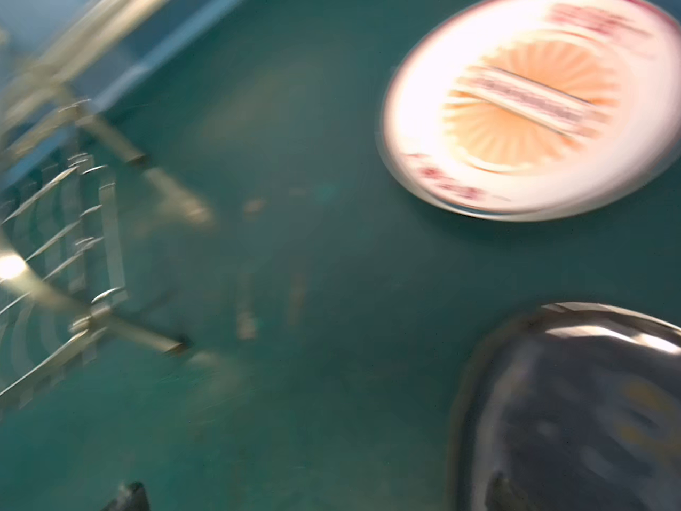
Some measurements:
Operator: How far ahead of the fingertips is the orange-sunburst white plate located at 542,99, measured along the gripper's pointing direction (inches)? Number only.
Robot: 9
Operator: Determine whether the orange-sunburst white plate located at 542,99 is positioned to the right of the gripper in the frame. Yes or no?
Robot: yes
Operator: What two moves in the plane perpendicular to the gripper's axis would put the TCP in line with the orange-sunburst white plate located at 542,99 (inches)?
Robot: 6 right, then 4 up
